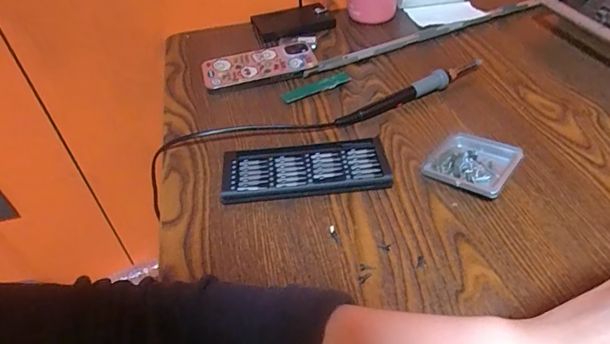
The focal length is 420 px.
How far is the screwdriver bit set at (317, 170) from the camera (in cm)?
39.7
